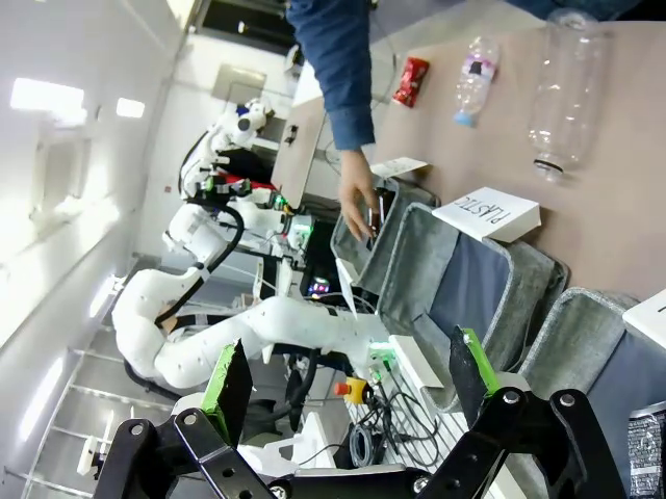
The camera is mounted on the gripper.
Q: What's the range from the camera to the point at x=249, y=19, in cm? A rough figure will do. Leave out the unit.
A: 462
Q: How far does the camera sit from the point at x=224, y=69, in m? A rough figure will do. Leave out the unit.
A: 4.83
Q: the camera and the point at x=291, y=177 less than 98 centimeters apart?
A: No.
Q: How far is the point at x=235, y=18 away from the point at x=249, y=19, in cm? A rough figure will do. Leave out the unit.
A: 20
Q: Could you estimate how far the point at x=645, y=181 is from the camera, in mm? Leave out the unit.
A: 308
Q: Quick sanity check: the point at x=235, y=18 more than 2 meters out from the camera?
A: Yes.
